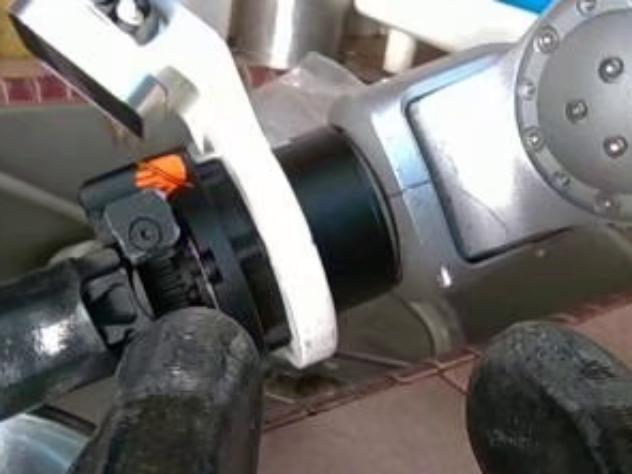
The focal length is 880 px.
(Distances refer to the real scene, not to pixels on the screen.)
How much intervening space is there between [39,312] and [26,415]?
0.026 m

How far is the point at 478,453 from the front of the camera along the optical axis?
0.100 meters

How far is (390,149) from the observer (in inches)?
8.43

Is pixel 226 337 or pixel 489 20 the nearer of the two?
pixel 226 337

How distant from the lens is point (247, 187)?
0.654 ft

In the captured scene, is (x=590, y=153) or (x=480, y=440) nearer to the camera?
(x=480, y=440)

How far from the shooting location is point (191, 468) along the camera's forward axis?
68 millimetres

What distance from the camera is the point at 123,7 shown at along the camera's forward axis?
182mm

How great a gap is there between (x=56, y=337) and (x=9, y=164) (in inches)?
13.84

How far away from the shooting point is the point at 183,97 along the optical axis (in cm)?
19.8

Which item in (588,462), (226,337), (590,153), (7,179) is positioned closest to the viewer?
(588,462)

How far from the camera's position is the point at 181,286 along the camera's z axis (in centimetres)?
19.6

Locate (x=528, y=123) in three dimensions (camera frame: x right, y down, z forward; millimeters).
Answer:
(49, -26, 205)

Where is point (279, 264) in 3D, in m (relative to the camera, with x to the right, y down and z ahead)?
(-0.008, 0.007, 0.197)

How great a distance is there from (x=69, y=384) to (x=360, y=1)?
49.1 cm

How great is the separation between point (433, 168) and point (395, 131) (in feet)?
0.043

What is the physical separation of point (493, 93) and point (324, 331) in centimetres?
7.0

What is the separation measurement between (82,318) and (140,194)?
3.1 cm

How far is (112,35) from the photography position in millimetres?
184

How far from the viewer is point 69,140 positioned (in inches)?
20.85

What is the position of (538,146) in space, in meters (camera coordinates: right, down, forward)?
(0.052, -0.021, 0.204)

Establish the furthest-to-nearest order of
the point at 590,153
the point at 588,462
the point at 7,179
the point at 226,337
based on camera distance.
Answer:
the point at 7,179
the point at 590,153
the point at 226,337
the point at 588,462
